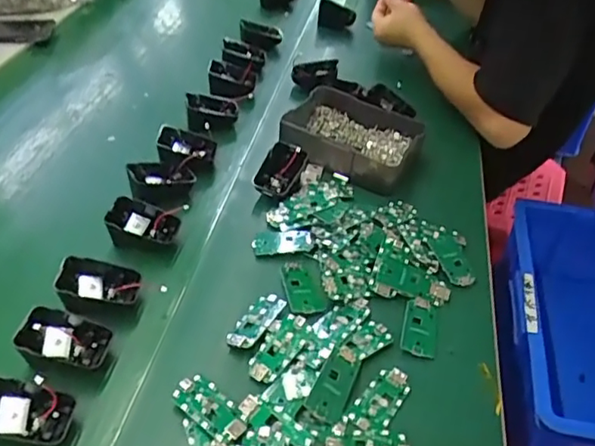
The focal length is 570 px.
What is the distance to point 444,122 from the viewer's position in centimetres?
80.4

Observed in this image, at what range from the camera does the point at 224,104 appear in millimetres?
800

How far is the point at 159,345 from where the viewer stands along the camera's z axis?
1.681 feet

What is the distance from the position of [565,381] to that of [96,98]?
842 mm

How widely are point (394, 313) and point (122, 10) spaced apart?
0.944 metres

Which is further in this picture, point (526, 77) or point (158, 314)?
point (526, 77)

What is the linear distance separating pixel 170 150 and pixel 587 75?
520 mm

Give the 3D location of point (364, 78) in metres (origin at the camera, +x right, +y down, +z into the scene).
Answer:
(0.122, -0.265, 1.044)

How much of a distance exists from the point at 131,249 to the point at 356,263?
226 mm

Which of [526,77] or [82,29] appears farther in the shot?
[82,29]

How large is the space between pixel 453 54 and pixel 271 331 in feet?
1.570

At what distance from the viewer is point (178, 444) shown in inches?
17.25

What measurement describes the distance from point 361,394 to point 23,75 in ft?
2.552

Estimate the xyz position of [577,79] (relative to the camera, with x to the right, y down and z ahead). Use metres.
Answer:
(0.348, -0.178, 0.691)

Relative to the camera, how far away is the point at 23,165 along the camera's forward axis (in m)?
0.705

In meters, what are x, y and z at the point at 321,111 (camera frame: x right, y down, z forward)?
(0.033, -0.151, 0.777)

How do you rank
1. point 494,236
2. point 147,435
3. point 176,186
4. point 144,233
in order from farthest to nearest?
point 494,236 → point 176,186 → point 144,233 → point 147,435

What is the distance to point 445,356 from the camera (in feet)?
1.676

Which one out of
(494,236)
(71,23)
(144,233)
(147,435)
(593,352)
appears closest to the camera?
(147,435)

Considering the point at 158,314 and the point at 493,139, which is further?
the point at 493,139

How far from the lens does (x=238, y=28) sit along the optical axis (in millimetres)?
944

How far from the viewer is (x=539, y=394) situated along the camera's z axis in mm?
610

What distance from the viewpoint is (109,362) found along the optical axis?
20.15 inches
